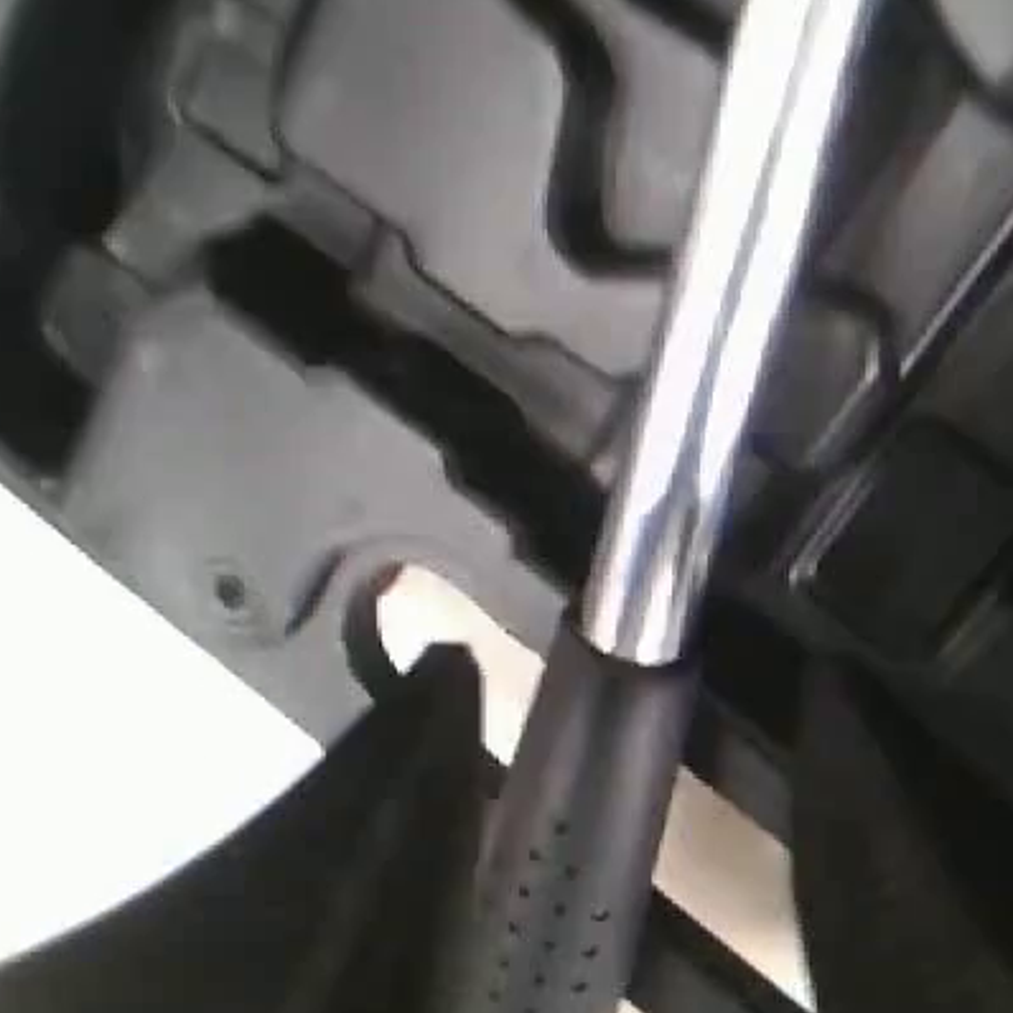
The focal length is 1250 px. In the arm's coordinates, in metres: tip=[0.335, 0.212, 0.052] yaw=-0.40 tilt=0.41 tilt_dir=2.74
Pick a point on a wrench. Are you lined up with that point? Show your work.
Wrench: at (563, 887)
Spot straight below the gripper: (664, 718)
Error right in the image ≈ -0.006 m
Error up in the image ≈ -0.016 m
Image right, in the arm's axes = (cos(yaw), sin(yaw)) = (cos(-0.40), sin(-0.40)) = (0.921, -0.389)
Image up, in the arm's axes = (-sin(yaw), cos(yaw)) = (0.389, 0.921)
Move = error right * image right + error up * image up = -0.006 * (0.921, -0.389) + (-0.016) * (0.389, 0.921) = (-0.012, -0.012) m
New position = tip + move = (0.335, 0.212) + (-0.012, -0.012) = (0.323, 0.200) m
Distance to move = sqrt((-0.012)^2 + (-0.012)^2) = 0.017 m
Lined up (within 0.02 m)? 0.017 < 0.02, so yes
